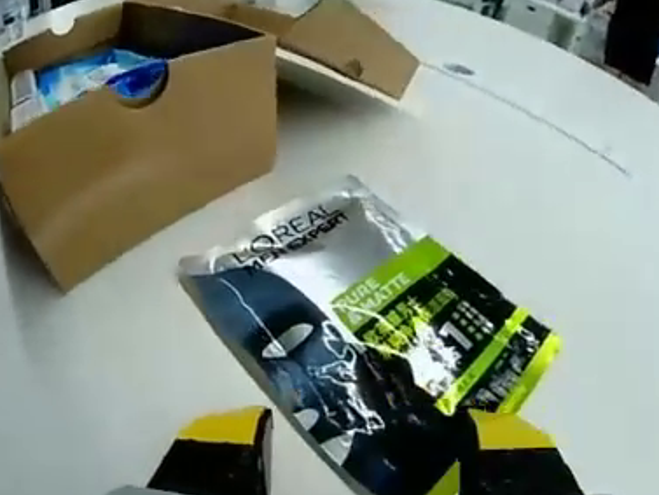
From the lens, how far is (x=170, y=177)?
177 mm

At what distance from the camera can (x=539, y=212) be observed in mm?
230

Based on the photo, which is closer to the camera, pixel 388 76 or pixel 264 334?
pixel 264 334

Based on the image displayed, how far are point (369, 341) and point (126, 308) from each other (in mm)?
117

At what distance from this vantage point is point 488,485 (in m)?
0.066

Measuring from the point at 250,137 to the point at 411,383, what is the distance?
0.508 feet

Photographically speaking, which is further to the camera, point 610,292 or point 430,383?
point 610,292

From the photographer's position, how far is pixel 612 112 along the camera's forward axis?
42.7 cm

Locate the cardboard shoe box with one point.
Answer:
(137, 147)

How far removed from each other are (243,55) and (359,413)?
0.173 m

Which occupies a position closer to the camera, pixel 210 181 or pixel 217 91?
pixel 217 91

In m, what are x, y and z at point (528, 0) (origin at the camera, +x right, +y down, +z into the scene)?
(1.529, -1.957, 2.125)

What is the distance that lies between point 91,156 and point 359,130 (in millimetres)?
201

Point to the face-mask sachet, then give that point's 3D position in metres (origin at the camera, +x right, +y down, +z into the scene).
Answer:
(373, 336), at (0.019, 0.039, 0.158)

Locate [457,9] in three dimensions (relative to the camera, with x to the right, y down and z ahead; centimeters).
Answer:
(34.3, -66.5, 83.2)

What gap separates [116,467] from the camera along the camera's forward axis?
10.9cm

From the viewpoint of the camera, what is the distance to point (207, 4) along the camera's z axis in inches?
14.87

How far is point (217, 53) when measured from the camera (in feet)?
0.502

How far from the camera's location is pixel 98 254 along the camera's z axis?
0.549ft
